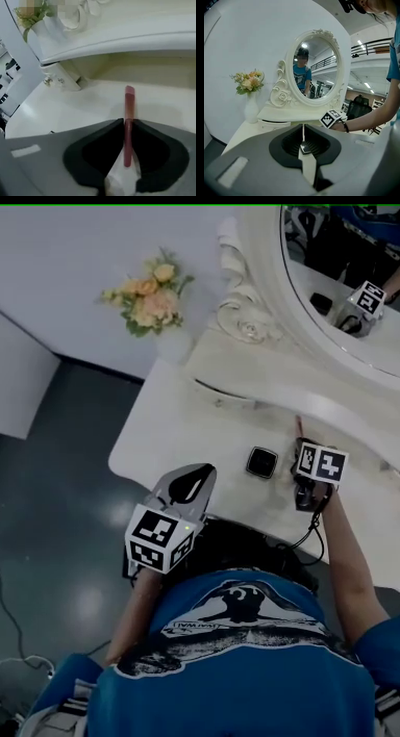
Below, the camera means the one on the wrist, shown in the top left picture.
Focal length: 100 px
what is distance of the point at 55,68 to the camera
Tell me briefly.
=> I'd say 18.6 cm.
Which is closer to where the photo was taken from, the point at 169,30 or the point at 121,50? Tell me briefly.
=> Going with the point at 169,30.
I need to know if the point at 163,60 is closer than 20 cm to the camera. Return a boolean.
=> True
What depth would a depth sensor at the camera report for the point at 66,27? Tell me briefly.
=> About 26.3 cm.
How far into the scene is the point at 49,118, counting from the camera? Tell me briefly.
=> Somewhere near 21.9 cm.
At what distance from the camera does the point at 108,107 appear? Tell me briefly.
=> Depth: 15.2 cm.
